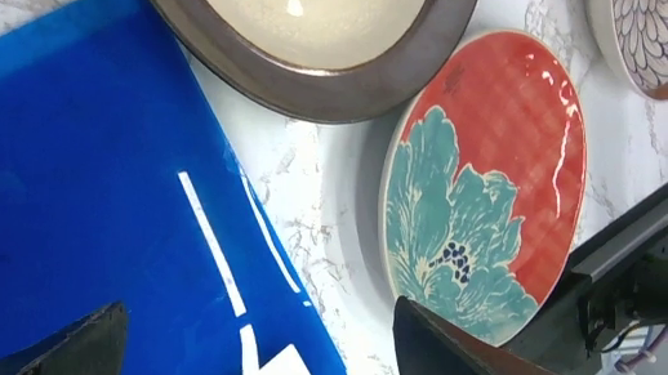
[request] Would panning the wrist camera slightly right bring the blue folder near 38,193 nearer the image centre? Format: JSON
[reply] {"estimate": "no"}
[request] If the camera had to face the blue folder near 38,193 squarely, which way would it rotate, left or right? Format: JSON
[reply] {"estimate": "left"}
